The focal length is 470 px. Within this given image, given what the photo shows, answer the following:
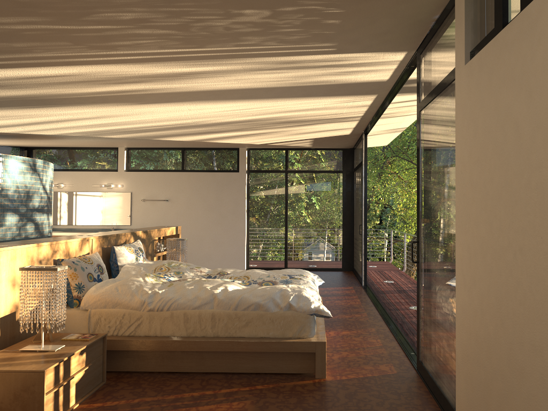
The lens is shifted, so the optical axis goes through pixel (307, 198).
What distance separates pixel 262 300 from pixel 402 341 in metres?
1.56

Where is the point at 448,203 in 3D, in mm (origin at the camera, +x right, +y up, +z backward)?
(844, -31, -2819)

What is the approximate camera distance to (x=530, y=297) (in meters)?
1.69

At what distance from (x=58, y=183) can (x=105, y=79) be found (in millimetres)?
7278

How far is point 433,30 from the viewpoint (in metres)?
3.19

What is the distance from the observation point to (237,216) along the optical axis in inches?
374

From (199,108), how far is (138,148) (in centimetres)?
570

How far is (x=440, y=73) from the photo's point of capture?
9.93 ft

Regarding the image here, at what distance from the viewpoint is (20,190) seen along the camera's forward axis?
14.9 ft

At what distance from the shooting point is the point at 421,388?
3268 mm

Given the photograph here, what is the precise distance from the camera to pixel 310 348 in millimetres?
3462

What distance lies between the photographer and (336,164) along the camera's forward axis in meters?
9.61

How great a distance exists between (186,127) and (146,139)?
70 cm

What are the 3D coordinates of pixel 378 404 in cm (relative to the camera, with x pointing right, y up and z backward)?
(45, -131, -299)

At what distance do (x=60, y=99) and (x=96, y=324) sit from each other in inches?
67.7

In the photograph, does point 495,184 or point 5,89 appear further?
point 5,89

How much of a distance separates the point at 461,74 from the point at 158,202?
316 inches

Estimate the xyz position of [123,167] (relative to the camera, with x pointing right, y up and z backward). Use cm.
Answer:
(-371, 63, -956)

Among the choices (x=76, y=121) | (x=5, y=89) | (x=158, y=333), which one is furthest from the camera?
(x=76, y=121)

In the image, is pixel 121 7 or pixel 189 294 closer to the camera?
pixel 121 7

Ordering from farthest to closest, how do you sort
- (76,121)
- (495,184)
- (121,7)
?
(76,121) → (121,7) → (495,184)

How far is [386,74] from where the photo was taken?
4.26 m

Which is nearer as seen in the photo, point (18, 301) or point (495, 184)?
point (495, 184)
